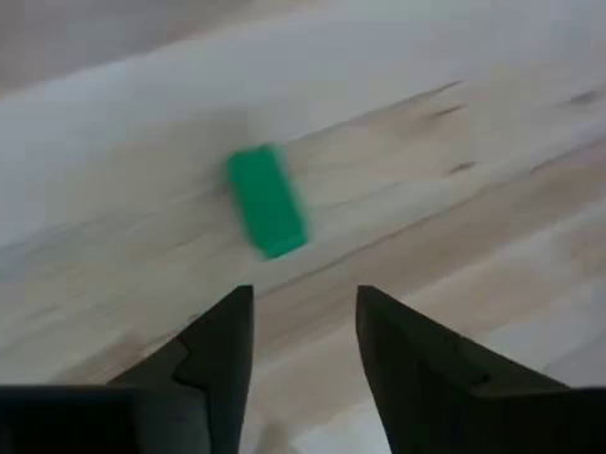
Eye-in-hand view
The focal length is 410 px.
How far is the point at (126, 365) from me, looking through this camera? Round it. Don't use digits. Six inches
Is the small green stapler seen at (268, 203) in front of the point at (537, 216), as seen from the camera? Yes
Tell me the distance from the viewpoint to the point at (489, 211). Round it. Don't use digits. Eight inches
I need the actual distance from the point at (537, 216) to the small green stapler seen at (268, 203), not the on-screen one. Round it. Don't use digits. Six inches
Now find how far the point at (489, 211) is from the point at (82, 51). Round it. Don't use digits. Seven inches
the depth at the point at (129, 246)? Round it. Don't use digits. Six inches
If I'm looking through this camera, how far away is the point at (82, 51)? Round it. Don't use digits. Five inches
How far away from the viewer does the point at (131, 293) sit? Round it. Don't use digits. Six inches
